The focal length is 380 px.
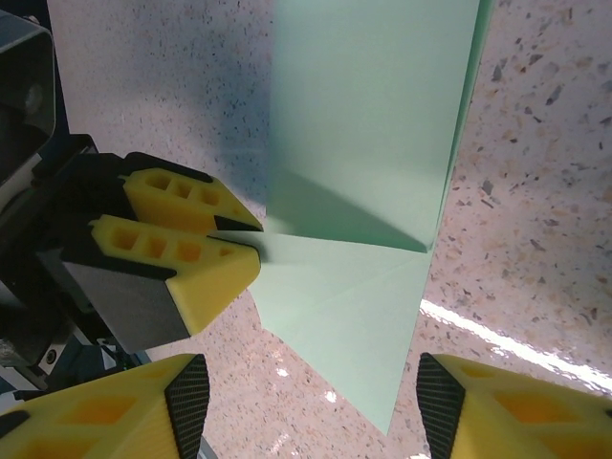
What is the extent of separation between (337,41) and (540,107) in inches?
3.15

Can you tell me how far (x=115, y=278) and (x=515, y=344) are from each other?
13.1 cm

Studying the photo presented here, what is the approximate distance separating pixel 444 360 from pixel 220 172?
0.19m

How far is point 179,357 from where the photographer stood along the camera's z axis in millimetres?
86

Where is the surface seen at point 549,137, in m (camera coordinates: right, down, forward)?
(0.062, -0.025, 0.095)

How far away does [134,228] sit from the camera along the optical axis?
0.461 feet

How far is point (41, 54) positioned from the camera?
4.88 inches

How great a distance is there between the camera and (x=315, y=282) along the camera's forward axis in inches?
6.86

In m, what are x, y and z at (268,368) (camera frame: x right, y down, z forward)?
(-0.025, 0.086, 0.237)

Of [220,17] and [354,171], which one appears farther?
[220,17]

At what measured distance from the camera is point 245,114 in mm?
203

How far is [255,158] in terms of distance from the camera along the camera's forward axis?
0.20 m

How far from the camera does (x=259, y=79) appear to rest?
0.19 metres

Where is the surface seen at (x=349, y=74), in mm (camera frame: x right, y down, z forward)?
(16, -61, 142)

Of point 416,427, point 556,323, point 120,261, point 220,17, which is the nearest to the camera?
point 556,323

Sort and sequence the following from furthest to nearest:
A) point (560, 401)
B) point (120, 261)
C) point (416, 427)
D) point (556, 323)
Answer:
point (416, 427) > point (120, 261) > point (556, 323) > point (560, 401)

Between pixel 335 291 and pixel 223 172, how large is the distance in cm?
11.1

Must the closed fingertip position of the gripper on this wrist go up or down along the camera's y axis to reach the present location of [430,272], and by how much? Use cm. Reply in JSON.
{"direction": "up", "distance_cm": 2.1}

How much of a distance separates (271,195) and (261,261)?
42mm

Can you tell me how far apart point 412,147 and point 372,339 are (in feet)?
0.27

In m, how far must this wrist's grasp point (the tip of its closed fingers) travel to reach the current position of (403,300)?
0.06

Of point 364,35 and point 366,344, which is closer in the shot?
point 364,35

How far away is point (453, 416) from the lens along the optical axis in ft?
0.24

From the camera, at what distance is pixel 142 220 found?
164 millimetres

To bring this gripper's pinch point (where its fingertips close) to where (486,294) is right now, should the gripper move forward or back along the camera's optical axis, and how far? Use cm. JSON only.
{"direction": "forward", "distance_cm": 2.3}

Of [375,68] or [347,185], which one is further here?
[347,185]

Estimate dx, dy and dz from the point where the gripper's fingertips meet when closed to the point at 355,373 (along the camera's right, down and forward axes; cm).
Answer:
(2.1, 3.0, 7.9)
